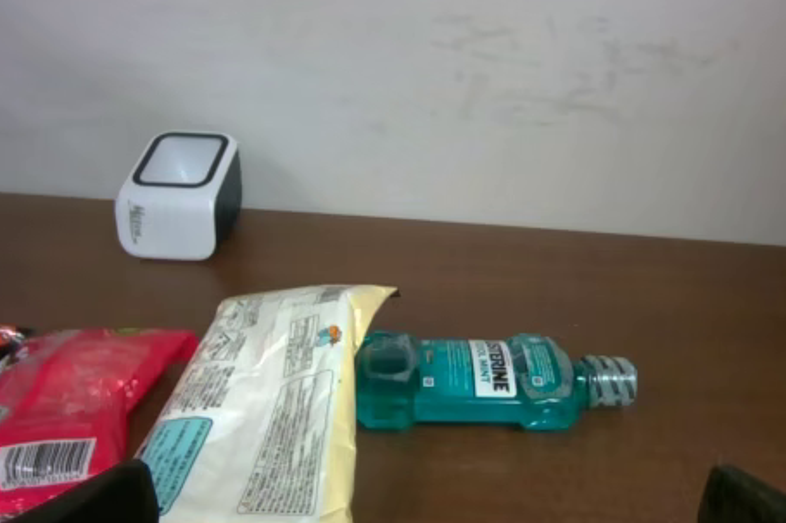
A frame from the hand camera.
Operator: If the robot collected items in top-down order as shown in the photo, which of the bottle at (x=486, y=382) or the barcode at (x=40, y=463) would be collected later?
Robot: the barcode
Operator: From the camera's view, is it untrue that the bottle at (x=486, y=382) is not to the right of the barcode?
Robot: yes
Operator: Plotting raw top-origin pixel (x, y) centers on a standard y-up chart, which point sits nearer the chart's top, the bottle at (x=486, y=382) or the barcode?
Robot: the barcode
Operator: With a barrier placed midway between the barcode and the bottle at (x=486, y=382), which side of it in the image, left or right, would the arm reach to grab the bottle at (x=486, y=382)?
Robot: right
